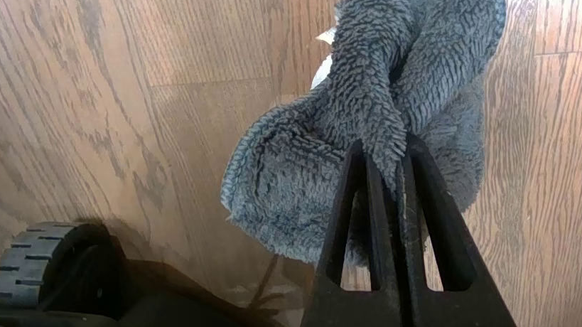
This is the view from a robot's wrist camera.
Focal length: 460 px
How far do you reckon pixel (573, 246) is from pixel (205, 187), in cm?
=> around 40.8cm
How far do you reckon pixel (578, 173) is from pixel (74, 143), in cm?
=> around 52.4cm
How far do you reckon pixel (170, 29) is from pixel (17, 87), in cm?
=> around 17.5cm
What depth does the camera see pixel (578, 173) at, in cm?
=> around 43.3cm
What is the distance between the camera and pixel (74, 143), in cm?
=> around 51.1cm
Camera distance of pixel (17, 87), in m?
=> around 0.494m
